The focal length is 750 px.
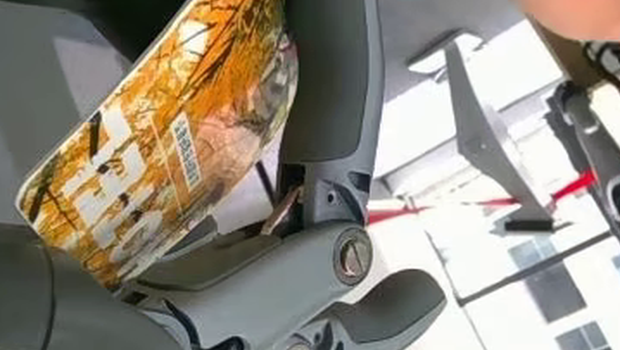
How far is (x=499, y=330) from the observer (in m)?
6.056

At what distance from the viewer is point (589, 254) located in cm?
578.7

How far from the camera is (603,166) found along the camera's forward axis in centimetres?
182.6

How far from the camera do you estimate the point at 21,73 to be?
1.231 metres

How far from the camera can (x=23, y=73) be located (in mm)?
1236
